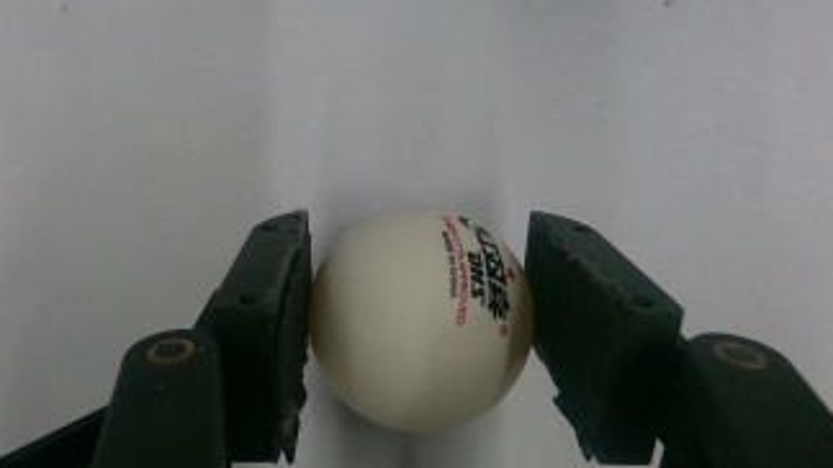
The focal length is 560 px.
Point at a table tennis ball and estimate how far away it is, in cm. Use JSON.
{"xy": [420, 304], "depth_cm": 7.6}
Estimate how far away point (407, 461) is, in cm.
12.4
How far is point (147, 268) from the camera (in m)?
0.127
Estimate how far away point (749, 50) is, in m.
0.127
